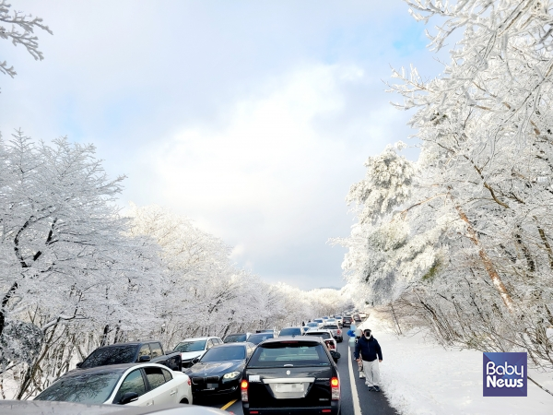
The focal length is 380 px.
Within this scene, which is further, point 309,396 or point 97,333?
point 97,333

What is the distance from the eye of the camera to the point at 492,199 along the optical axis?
813 cm

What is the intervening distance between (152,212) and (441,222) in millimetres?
21952

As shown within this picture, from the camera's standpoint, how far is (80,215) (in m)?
11.5

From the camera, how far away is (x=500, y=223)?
8414mm

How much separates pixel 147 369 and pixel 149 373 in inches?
3.8

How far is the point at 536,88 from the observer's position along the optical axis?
3979mm

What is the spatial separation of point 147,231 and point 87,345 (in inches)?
345

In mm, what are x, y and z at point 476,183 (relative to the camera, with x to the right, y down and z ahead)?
(4413, -520, 8461)

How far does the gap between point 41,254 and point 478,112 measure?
1227cm

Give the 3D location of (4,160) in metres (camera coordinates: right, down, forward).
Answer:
(-7.25, -1.24, 10.19)

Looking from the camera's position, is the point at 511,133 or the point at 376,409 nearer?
the point at 511,133

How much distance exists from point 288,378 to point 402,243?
15498 mm

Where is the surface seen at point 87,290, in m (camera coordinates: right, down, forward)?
(-6.37, 2.80, 12.86)

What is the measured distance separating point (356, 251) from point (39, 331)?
694 inches

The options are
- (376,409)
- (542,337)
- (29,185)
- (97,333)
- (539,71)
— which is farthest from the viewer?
(97,333)

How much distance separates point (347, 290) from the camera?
28547 millimetres

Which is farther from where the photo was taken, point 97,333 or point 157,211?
point 157,211

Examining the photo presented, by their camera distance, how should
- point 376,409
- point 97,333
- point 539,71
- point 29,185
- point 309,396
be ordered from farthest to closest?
point 97,333 > point 29,185 > point 376,409 > point 309,396 > point 539,71

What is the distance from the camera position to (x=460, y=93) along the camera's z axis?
16.1 ft

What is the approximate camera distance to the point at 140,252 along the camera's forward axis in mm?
16953

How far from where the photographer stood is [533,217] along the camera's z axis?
6742 mm

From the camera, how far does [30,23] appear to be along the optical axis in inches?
234
